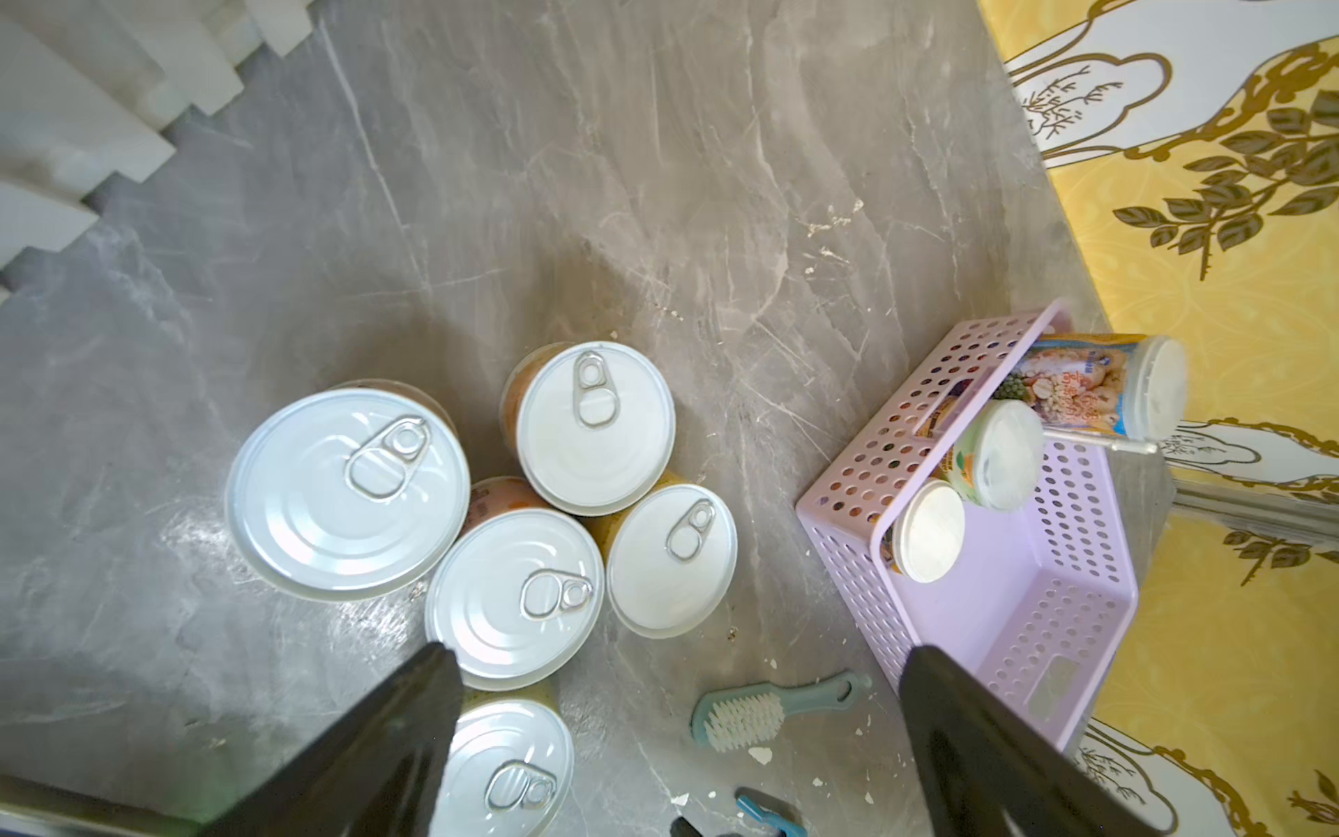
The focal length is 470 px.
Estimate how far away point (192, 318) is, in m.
0.191
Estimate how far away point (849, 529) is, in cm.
29.6
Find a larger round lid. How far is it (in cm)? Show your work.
Location: (346, 495)
Edge pixels: (304, 399), (392, 589)
Size in the image = √((392 − 304)² + (589 − 399)²) = 209 px
Real size ≈ 7.3 cm
Distance = focal length × real size / size in the image = 470 × 7.3 / 209 = 16.4 cm
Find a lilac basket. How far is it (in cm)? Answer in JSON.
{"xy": [1029, 612], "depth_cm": 50.2}
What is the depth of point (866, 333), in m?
0.373
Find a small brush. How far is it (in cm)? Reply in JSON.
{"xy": [736, 716], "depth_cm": 32.8}
